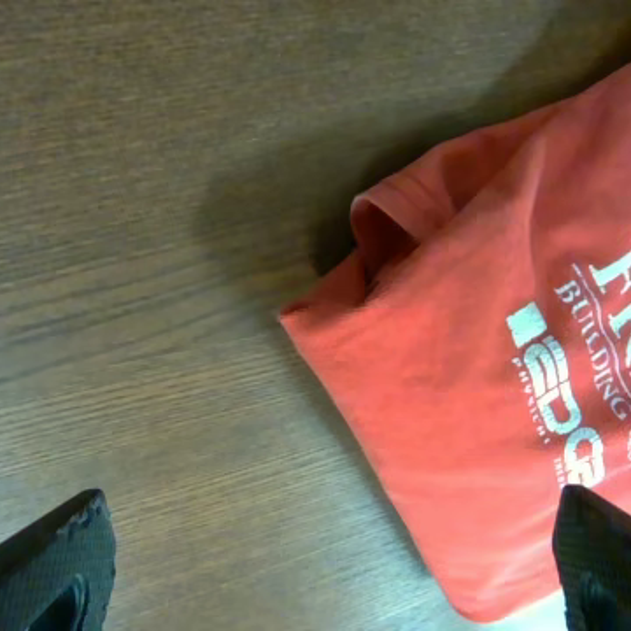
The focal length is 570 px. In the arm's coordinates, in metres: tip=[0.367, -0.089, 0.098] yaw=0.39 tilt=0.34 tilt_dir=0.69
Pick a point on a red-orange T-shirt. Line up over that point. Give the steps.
Red-orange T-shirt: pixel (479, 437)
Going straight down, the gripper lands at: (232, 307)
Gap right in the image ≈ 0.082 m
Gap up in the image ≈ -0.049 m
Image right, in the arm's axes = (cos(yaw), sin(yaw)) = (cos(0.39), sin(0.39)) = (0.925, 0.380)
Image up, in the arm's axes = (-sin(yaw), cos(yaw)) = (-0.380, 0.925)
Move = gap right · image right + gap up · image up = 0.082 · (0.925, 0.380) + (-0.049) · (-0.380, 0.925) = (0.094, -0.014) m
New position = tip + move = (0.367, -0.089) + (0.094, -0.014) = (0.461, -0.103) m
Distance to move = √(0.094² + (-0.014)²) = 0.095 m
Lined up before moving (within 0.02 m)? 0.095 ≥ 0.02, so no
